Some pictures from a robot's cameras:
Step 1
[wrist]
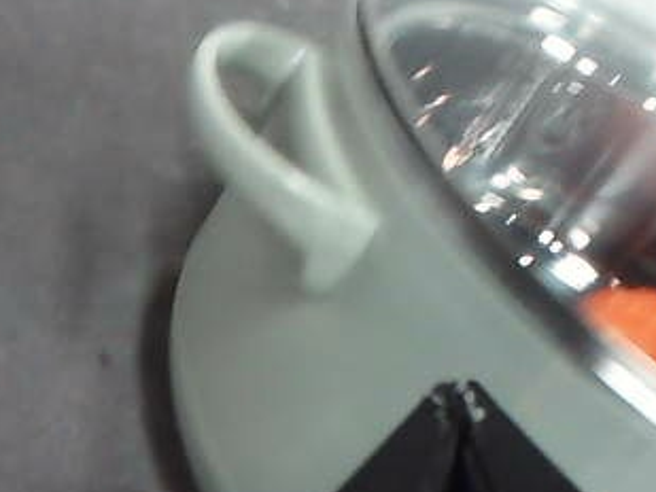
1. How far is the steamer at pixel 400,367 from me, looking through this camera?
Maybe 21.7 cm.
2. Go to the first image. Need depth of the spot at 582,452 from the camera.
Looks like 19.6 cm.
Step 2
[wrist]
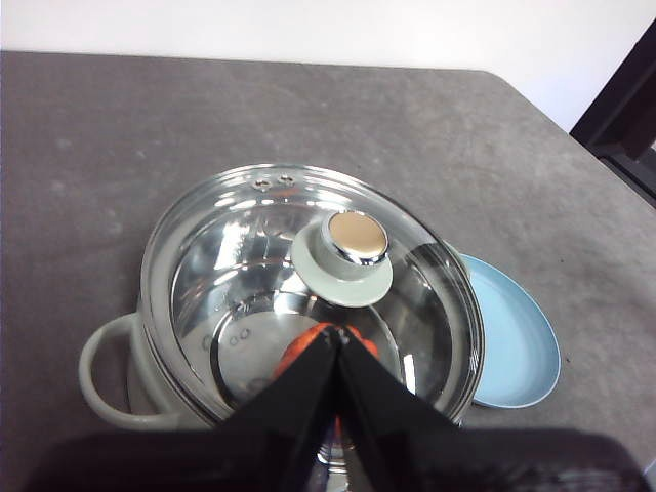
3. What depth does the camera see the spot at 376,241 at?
Its depth is about 28.7 cm.
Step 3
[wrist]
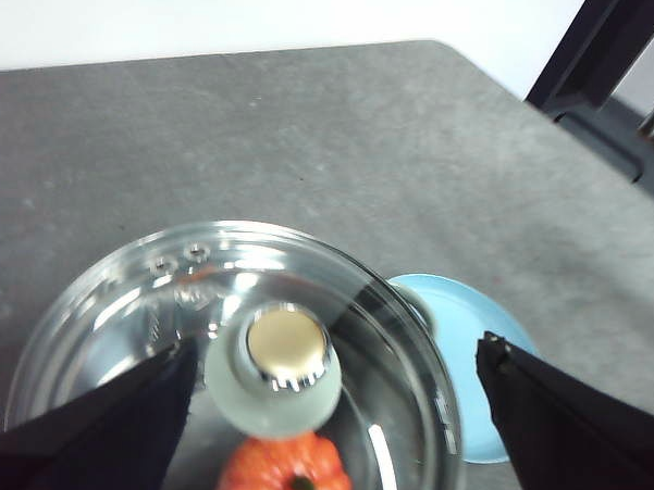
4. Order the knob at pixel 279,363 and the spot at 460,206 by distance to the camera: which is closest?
The closer one is the knob at pixel 279,363.
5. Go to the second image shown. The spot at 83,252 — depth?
Maybe 45.0 cm.
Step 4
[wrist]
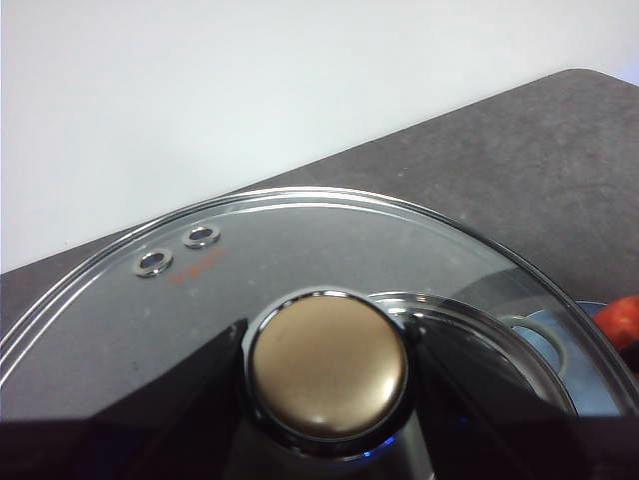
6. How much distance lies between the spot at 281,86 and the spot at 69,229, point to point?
Looks like 40.9 cm.
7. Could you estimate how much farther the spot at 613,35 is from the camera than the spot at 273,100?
About 32.8 cm further away.
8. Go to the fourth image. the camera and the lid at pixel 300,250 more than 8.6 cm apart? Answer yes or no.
Yes
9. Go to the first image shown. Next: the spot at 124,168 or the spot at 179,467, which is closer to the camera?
The spot at 179,467 is closest.
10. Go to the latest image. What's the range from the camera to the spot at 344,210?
Roughly 20.6 cm.
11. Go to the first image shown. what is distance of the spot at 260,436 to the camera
I'd say 25.0 cm.
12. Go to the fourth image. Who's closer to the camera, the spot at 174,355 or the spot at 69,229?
That would be the spot at 174,355.
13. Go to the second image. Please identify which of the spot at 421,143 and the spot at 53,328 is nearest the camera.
The spot at 53,328 is nearer.
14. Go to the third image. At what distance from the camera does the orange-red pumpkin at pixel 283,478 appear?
The orange-red pumpkin at pixel 283,478 sits about 28.3 cm away.
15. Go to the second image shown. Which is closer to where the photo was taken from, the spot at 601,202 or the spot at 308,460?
The spot at 308,460 is nearer the lens.
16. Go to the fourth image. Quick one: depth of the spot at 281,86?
That's 75.6 cm.
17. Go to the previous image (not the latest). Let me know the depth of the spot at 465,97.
Estimated at 95.6 cm.
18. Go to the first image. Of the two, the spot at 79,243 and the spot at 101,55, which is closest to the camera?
The spot at 79,243 sits closer.
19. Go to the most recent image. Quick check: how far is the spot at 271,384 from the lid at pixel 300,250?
My estimate is 9.1 cm.
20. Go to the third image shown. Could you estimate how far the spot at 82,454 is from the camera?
About 8.3 cm from the camera.
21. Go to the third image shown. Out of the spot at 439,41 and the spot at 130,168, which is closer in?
The nearer one is the spot at 130,168.
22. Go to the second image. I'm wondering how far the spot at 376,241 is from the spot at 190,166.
That's roughly 36.7 cm.
